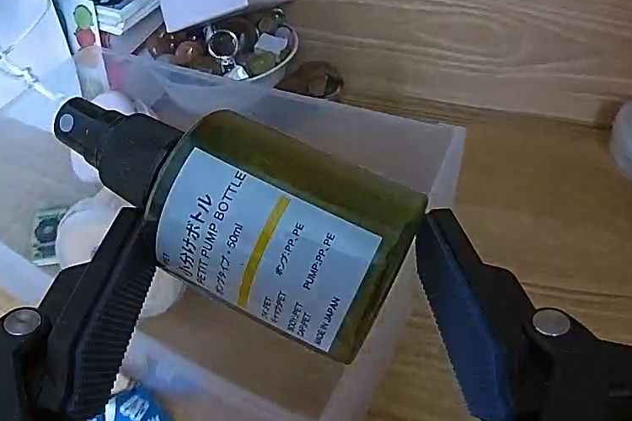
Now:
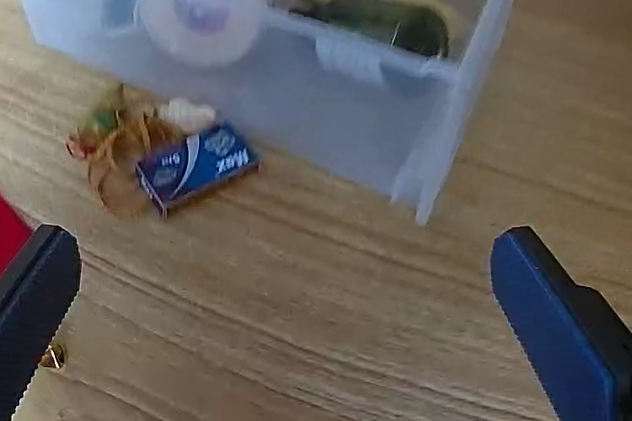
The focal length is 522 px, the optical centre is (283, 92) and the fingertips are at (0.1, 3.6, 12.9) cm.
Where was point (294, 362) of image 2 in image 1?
out of view
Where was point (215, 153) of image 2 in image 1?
[130, 419]
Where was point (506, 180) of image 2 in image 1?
out of view
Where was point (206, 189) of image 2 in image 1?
out of view
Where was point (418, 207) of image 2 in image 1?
out of view
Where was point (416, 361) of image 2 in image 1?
out of view
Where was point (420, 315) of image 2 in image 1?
out of view
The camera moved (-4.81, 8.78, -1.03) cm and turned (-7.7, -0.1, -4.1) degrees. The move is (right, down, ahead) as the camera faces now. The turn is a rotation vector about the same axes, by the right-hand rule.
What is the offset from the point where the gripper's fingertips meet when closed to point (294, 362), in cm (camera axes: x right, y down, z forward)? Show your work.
Same point in image 1: out of view, so can't triangulate
Depth by eye ≈ 16.0 cm
Right of the camera ≈ 0.4 cm
Down from the camera ≈ 9.2 cm
From the fingertips = (right, down, depth) - fingertips = (0.4, 9.2, 16.0) - (0.1, 3.6, 12.9) = (0.3, 5.6, 3.1) cm
Would closing now pinch that exact spot? no
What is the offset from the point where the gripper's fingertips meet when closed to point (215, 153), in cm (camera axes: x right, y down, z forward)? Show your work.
Same point in image 1: (130, 419)
Lens distortion: too large to triangulate
Depth by eye ≈ 22.1 cm
Right of the camera = (x - centre x) · depth / focal length = (215 - 283) · 22.1 / 522 = -2.9 cm
Down from the camera = (y - centre y) · depth / focal length = (153 - 92) · 22.1 / 522 = 2.6 cm
From the fingertips = (right, down, depth) - fingertips = (-2.9, 2.6, 22.1) - (0.1, 3.6, 12.9) = (-3.0, -1.0, 9.2) cm
Would closing now pinch that exact spot? no
